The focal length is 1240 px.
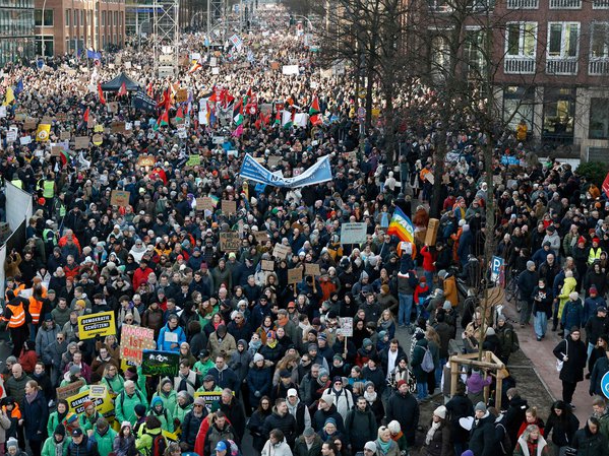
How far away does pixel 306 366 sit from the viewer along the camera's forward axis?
15946mm

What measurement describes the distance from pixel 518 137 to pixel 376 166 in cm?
475

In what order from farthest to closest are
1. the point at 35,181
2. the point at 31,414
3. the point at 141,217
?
1. the point at 35,181
2. the point at 141,217
3. the point at 31,414

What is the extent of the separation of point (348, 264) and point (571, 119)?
23.7m

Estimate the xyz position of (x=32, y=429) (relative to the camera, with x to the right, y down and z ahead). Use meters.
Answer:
(-3.28, 2.42, 14.94)

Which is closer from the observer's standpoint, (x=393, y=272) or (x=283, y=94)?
(x=393, y=272)

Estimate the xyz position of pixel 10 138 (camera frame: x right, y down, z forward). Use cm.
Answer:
(-864, -263, 3646)

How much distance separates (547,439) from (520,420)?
0.68 metres

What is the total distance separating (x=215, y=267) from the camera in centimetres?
2210

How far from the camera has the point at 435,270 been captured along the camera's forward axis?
77.2ft

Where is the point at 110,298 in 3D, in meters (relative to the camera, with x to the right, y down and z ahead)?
(-3.05, 1.10, 19.49)

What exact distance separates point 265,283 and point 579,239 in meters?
5.90

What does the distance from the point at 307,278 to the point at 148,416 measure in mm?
7808

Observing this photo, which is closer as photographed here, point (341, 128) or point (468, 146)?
point (468, 146)

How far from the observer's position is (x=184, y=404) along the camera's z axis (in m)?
14.4

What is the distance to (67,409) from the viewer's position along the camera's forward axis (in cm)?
1427

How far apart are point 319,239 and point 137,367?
8332 mm

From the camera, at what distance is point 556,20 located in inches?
1719

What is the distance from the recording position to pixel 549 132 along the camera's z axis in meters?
43.3

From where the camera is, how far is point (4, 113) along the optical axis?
43.0 m

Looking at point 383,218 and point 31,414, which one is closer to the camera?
point 31,414

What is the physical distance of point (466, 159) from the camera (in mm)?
34978

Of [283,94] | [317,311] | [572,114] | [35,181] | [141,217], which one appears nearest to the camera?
[317,311]
